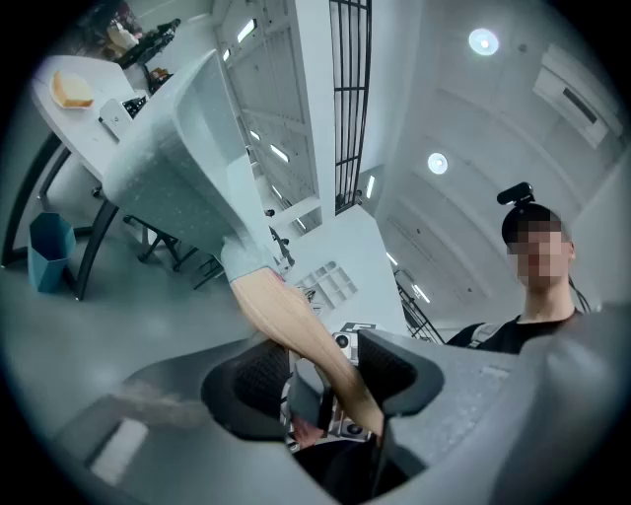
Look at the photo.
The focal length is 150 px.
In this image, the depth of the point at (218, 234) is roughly 0.085 m.
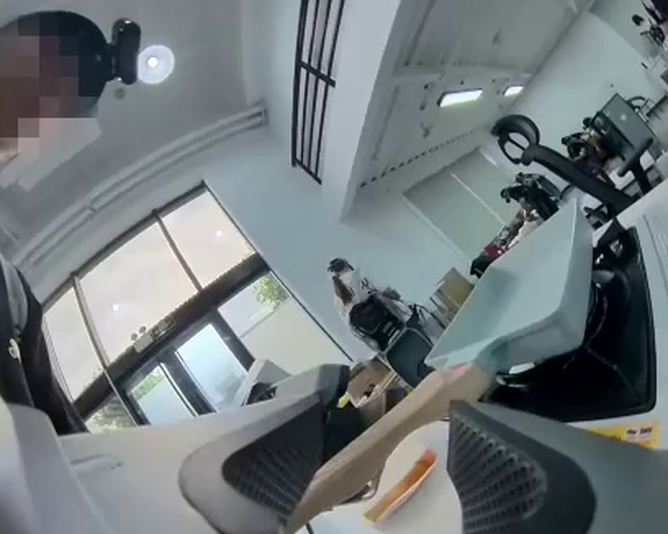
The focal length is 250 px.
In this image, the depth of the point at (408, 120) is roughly 2.941 m.
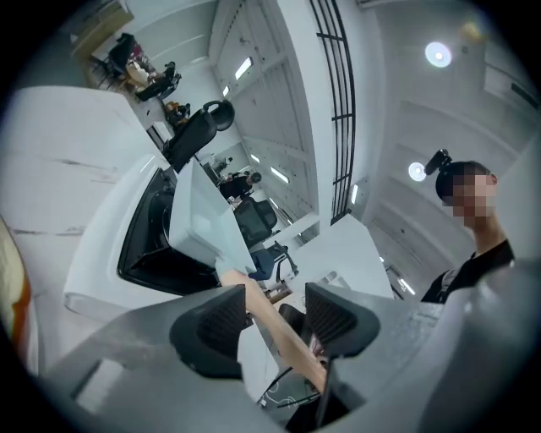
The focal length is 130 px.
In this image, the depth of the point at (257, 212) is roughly 1.364 m.
